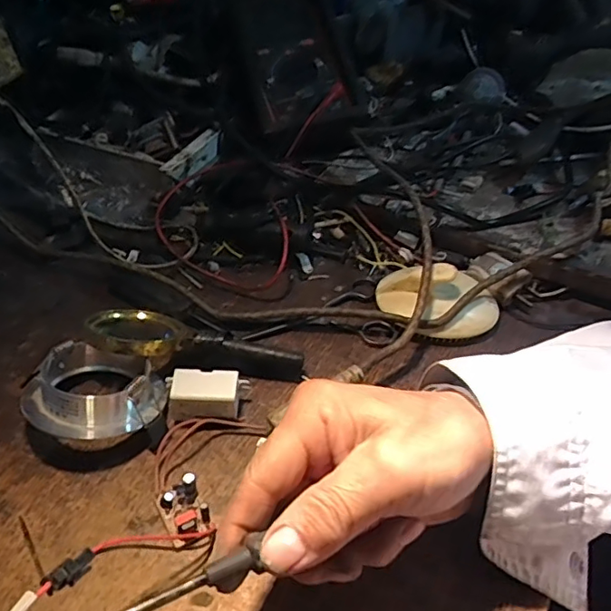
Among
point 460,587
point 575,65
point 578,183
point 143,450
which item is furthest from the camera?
point 575,65

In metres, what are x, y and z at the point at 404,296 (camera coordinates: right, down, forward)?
(0.077, -0.007, 0.440)

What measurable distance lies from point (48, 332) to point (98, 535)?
16.9 cm

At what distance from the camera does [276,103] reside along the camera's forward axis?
567 mm

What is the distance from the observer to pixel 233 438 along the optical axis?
354 millimetres

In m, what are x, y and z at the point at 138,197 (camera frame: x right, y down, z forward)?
(-0.157, -0.102, 0.531)

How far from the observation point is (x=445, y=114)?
621mm

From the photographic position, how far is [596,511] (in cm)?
26.7

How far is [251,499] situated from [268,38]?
20.15 inches

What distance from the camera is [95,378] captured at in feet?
1.25

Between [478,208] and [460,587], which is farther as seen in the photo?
[478,208]

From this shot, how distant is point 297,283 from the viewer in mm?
470

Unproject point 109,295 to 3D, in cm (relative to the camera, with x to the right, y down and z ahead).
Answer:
(-15.4, -0.8, 44.2)

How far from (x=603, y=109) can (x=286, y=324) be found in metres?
0.39

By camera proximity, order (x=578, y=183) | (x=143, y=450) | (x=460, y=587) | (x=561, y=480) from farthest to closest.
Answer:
(x=578, y=183), (x=143, y=450), (x=460, y=587), (x=561, y=480)

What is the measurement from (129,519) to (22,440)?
0.09m

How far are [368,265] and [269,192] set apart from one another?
118 millimetres

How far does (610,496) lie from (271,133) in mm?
419

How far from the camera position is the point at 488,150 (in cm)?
58.8

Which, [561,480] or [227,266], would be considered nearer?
[561,480]

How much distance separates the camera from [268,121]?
1.805ft

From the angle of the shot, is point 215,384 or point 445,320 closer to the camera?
point 215,384

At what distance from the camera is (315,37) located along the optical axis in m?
0.60
